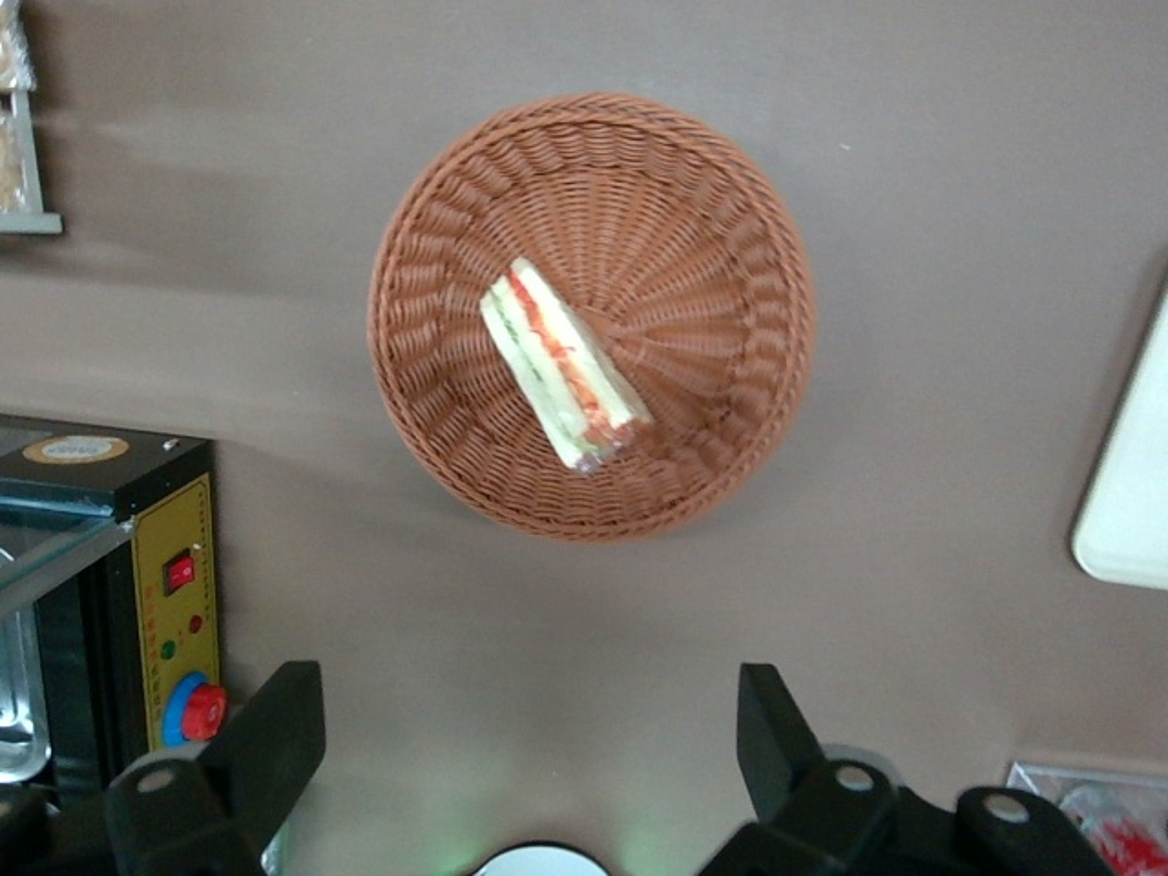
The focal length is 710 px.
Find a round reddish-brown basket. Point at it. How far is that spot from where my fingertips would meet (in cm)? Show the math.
Where the fingertips would meet: at (536, 674), depth ≈ 16.3 cm
Round reddish-brown basket: at (732, 236), depth ≈ 47.9 cm
Forward = object depth − fingertip depth = 47.9 − 16.3 = 31.6 cm
Right of the fingertips ≈ 11.0 cm
Down from the fingertips ≈ -19.6 cm
Distance = √(forward² + right² + down²) = √(31.6² + 11.0² + (-19.6)²) = 38.8 cm
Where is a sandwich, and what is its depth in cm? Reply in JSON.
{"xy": [564, 365], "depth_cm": 43.3}
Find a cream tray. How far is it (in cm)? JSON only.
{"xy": [1130, 495], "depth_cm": 53.5}
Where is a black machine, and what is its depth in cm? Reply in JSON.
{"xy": [112, 564], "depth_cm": 44.1}
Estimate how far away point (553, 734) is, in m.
0.619
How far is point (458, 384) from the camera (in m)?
0.523
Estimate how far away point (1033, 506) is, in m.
0.544
